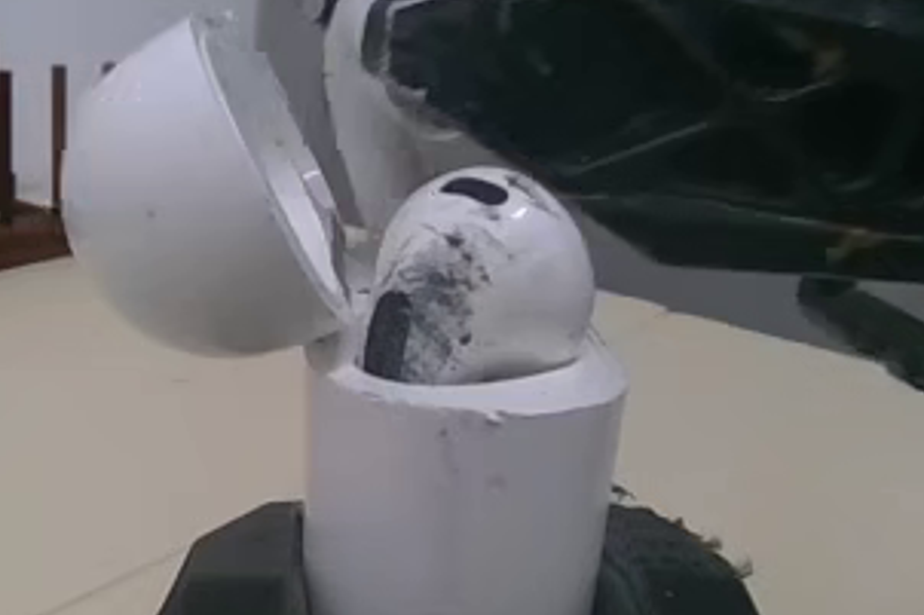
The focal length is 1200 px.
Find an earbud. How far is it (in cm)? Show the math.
Pixel: (481, 298)
Opposite edges: (377, 276), (592, 276)
Size in pixels = 592 - 377 = 215 px
Actual size ≈ 1.3 cm
Distance = focal length × actual size / size in pixels = 1200 × 1.3 / 215 = 7.3 cm
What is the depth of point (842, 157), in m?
0.089
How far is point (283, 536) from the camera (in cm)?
8.6
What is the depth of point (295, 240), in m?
0.071
